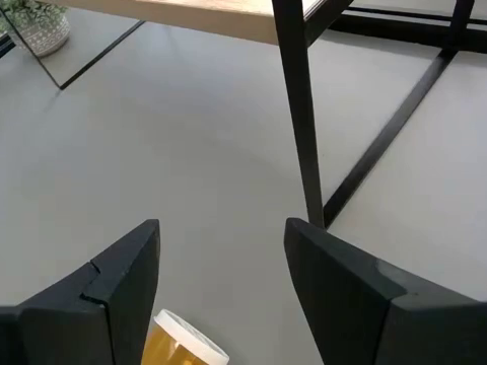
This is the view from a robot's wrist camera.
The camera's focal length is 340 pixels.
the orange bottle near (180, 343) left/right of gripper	Left
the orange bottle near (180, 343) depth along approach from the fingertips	1.4 inches
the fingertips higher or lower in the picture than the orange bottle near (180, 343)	Higher
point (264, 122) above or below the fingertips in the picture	Above
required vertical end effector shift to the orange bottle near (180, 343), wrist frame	3.3 inches down
